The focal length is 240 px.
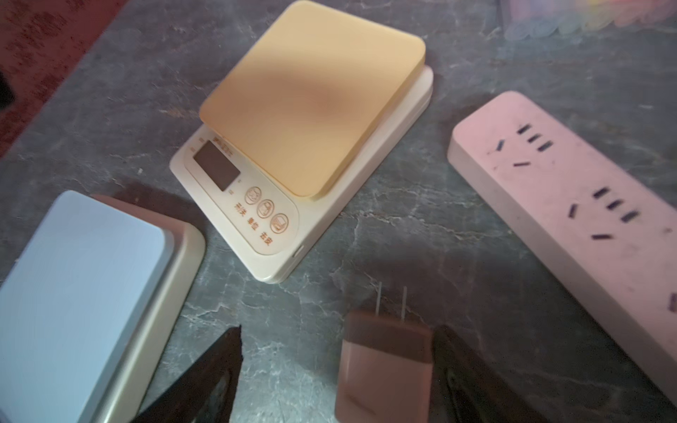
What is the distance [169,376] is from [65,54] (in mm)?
469

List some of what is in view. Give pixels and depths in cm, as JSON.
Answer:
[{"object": "plug adapter", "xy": [383, 370], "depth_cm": 10.7}, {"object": "yellow-topped scale", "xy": [311, 98], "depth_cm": 16.2}]

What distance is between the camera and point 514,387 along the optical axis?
4.49 inches

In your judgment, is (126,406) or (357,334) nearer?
(357,334)

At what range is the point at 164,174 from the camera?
0.22 meters

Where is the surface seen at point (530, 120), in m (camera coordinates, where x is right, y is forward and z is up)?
(0.106, 0.128, 0.044)

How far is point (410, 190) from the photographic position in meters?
0.16

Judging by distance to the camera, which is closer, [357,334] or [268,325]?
[357,334]

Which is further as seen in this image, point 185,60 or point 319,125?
point 185,60

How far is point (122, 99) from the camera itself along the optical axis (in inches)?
11.00

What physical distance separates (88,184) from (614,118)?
435 mm

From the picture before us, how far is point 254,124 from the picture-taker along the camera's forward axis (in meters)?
0.17

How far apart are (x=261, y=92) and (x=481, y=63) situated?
165 mm

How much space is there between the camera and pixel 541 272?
127 millimetres

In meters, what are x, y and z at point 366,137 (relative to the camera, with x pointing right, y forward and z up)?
(0.020, 0.148, 0.041)

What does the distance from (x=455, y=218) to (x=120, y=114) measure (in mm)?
357

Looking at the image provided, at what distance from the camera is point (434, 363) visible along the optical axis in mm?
97

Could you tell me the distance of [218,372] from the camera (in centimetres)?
7.8
